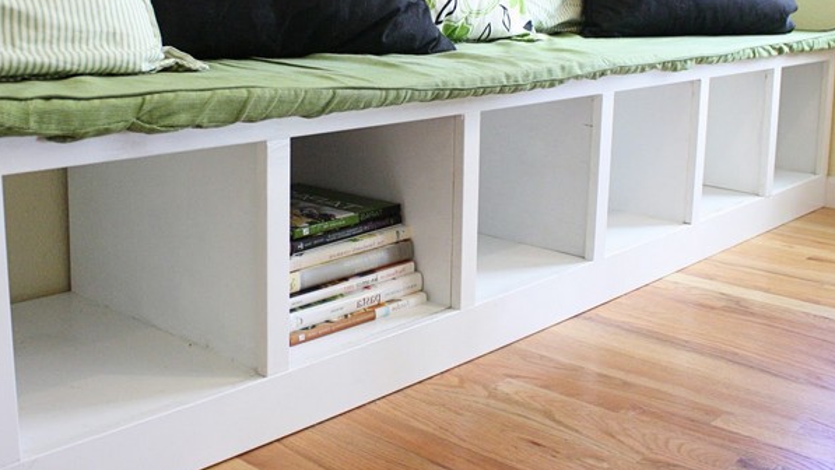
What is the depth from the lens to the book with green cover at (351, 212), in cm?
161.4
